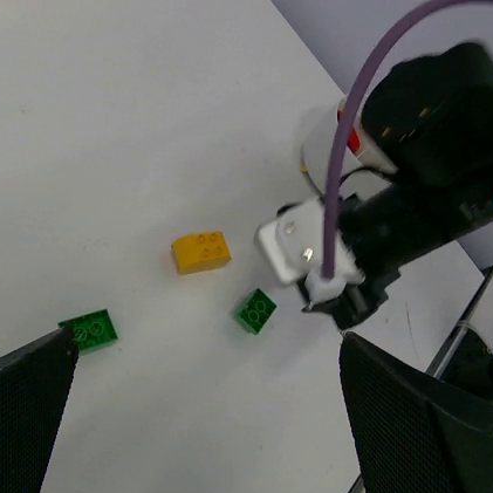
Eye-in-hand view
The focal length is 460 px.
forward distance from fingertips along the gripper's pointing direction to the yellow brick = 10 inches
